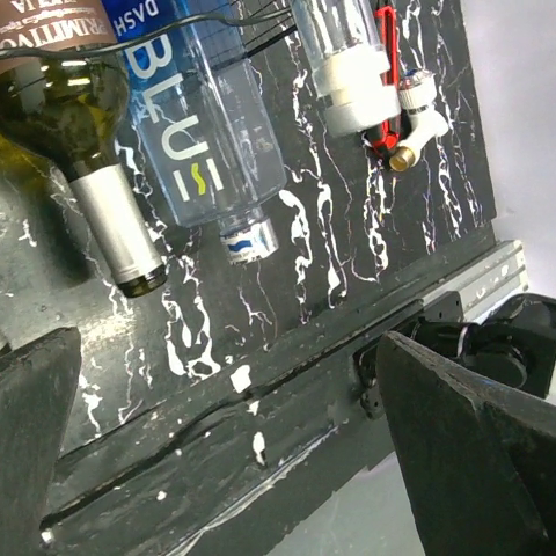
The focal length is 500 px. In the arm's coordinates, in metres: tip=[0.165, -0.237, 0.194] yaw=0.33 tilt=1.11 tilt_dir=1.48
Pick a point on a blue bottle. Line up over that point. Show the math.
Blue bottle: pixel (192, 127)
Where the gripper would land: (28, 332)
Gap right in the image ≈ 0.061 m
Gap up in the image ≈ 0.114 m
Image right, in the arm's axes = (cos(yaw), sin(yaw)) = (cos(0.33), sin(0.33)) = (0.946, 0.324)
Image up, in the arm's axes = (-sin(yaw), cos(yaw)) = (-0.324, 0.946)
Move = gap right × image right + gap up × image up = 0.061 × (0.946, 0.324) + 0.114 × (-0.324, 0.946) = (0.021, 0.128) m
New position = tip + move = (0.165, -0.237) + (0.021, 0.128) = (0.186, -0.109) m
Distance to move = √(0.021² + 0.128²) = 0.130 m
Lined up before moving (within 0.02 m)? 0.130 ≥ 0.02, so no
